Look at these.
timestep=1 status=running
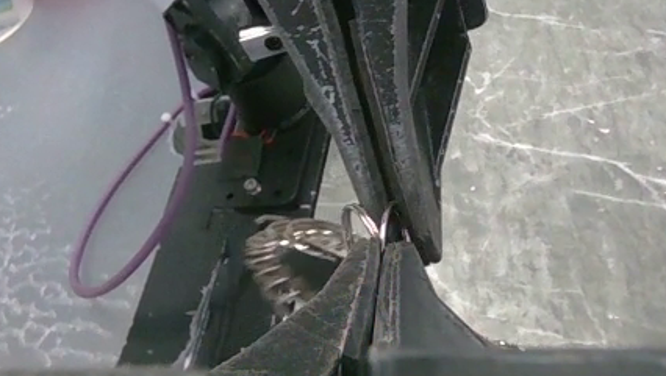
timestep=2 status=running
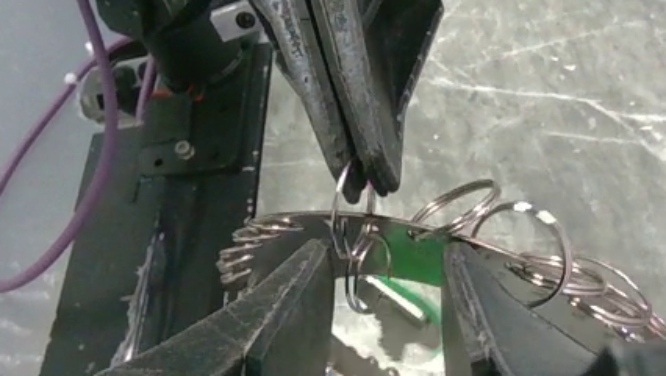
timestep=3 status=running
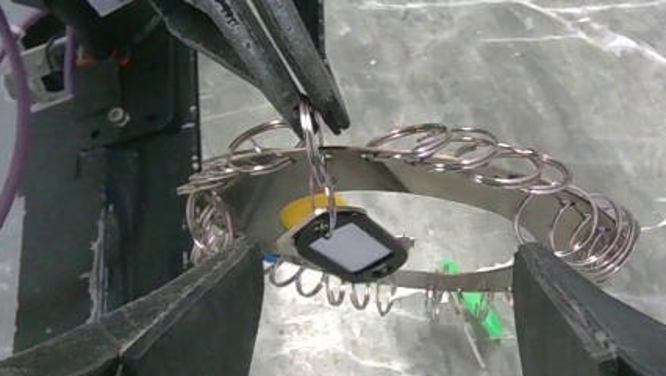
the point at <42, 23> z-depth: 20.3 inches
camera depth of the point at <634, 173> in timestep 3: 13.4 inches
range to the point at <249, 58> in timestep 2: 19.6 inches
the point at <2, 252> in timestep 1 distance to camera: 23.4 inches
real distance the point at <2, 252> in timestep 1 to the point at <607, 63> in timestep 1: 20.2 inches
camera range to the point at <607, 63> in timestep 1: 19.5 inches
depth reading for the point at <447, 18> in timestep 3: 16.5 inches
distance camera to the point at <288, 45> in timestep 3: 6.1 inches
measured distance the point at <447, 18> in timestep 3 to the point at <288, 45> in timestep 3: 11.3 inches
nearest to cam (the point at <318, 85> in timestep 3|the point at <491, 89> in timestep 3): The point at <318, 85> in timestep 3
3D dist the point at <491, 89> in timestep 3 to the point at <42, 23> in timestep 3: 13.1 inches
